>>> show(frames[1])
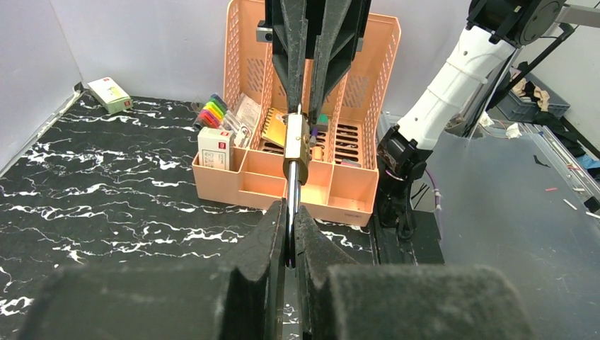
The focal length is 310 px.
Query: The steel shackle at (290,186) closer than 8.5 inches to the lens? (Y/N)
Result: Y
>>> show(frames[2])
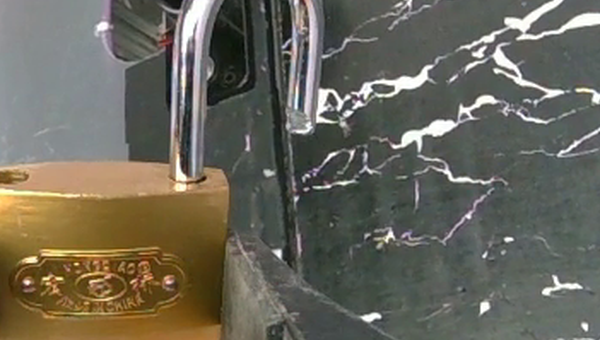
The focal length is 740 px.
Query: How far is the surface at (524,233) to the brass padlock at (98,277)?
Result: That's roughly 11.4 inches.
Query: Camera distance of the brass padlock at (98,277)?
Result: 5.2 inches from the camera.
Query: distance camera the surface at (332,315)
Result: Maybe 3.9 inches.
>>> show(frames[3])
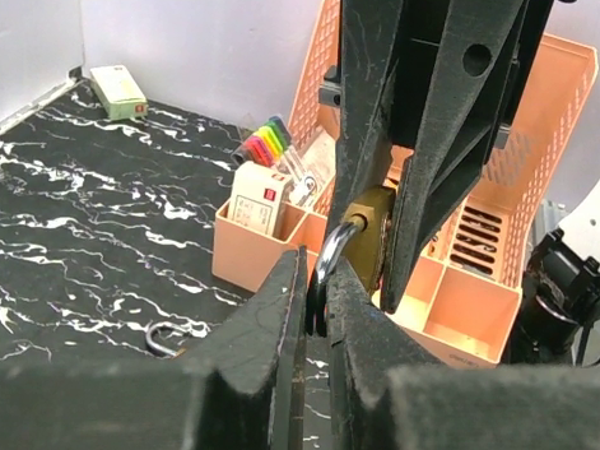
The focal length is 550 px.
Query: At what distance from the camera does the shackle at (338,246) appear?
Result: Around 5.5 inches.
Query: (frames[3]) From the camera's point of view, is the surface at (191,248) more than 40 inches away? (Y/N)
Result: N
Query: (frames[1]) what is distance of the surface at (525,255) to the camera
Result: Depth: 22.6 inches.
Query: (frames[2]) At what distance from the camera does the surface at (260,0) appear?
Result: Approximately 20.1 inches.
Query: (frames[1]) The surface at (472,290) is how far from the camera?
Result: Estimated at 1.3 inches.
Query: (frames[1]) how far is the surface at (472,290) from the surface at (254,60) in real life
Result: Just about 28.8 inches.
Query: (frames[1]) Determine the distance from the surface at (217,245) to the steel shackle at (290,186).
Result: Somewhere around 16.3 inches.
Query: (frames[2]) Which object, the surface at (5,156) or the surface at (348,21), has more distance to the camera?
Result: The surface at (5,156), it's more distant.
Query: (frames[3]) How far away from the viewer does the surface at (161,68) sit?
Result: 36.1 inches from the camera.
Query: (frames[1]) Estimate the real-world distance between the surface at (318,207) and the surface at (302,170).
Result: ~16.5 inches
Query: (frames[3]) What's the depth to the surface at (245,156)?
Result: Depth: 24.7 inches.
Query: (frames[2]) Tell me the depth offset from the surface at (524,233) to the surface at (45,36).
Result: Roughly 9.8 inches farther from the camera.
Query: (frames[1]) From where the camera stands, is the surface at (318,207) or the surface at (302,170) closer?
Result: The surface at (302,170) is nearer.
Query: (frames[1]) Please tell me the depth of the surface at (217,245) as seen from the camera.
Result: It's roughly 20.4 inches from the lens.
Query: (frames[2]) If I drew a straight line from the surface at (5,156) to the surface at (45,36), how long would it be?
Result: Around 4.5 inches.
